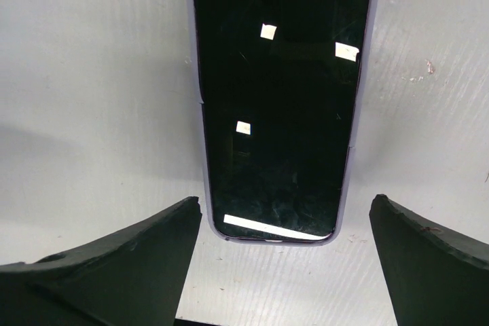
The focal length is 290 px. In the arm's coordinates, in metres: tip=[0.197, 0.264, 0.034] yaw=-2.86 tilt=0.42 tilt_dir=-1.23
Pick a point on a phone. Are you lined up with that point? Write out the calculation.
Phone: pixel (278, 47)
Spot straight below the gripper: (285, 187)
Gap right in the picture ≈ -0.003 m
Gap up in the picture ≈ 0.072 m
Picture right, in the arm's axes = (cos(yaw), sin(yaw)) = (cos(-2.86), sin(-2.86)) = (-0.961, -0.278)
Picture up, in the arm's axes = (-sin(yaw), cos(yaw)) = (0.278, -0.961)
Move = gap right × picture right + gap up × picture up = -0.003 × (-0.961, -0.278) + 0.072 × (0.278, -0.961) = (0.023, -0.068) m
New position = tip + move = (0.197, 0.264) + (0.023, -0.068) = (0.220, 0.196) m
Length of the move = √(0.023² + (-0.068)²) = 0.072 m
Lined up (within 0.02 m)? 0.072 ≥ 0.02, so no
